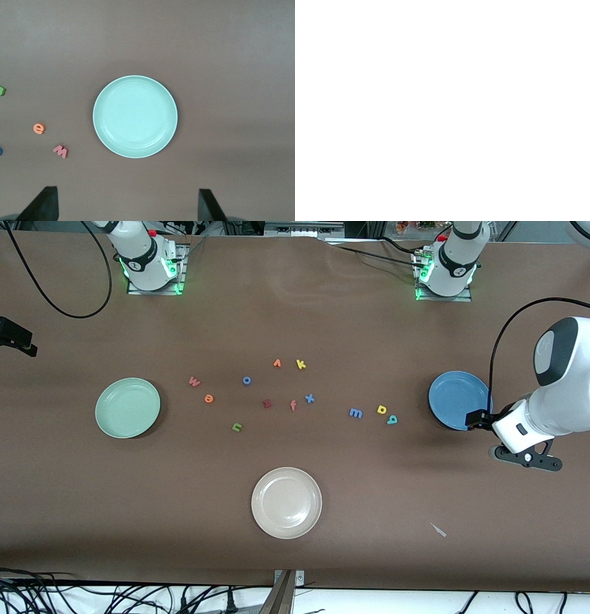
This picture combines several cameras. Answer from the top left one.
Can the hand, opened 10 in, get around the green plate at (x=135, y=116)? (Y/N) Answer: Y
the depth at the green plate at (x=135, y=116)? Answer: I'd estimate 0.580 m.
